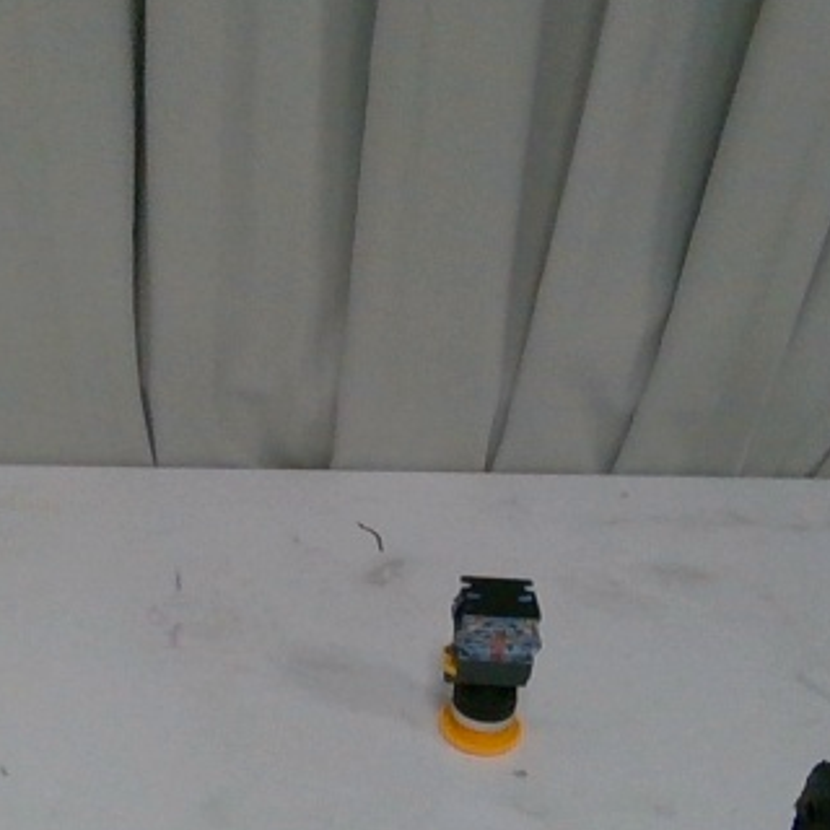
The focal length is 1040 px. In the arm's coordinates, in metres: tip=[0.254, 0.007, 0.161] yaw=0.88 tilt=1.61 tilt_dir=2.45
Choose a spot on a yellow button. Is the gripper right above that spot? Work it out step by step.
Yellow button: pixel (488, 667)
Going straight down, the gripper lands: below the picture
Offset right in the picture ≈ 0.092 m
Offset up in the picture ≈ 0.292 m
Picture right, in the arm's axes = (cos(yaw), sin(yaw)) = (cos(0.88), sin(0.88)) = (0.637, 0.771)
Picture up, in the arm's axes = (-sin(yaw), cos(yaw)) = (-0.771, 0.637)
Move = offset right · picture right + offset up · picture up = 0.092 · (0.637, 0.771) + 0.292 · (-0.771, 0.637) = (-0.167, 0.257) m
New position = tip + move = (0.254, 0.007) + (-0.167, 0.257) = (0.087, 0.264) m
Length of the move = √((-0.167)² + 0.257²) = 0.306 m
Lined up (within 0.02 m)? 0.306 ≥ 0.02, so no
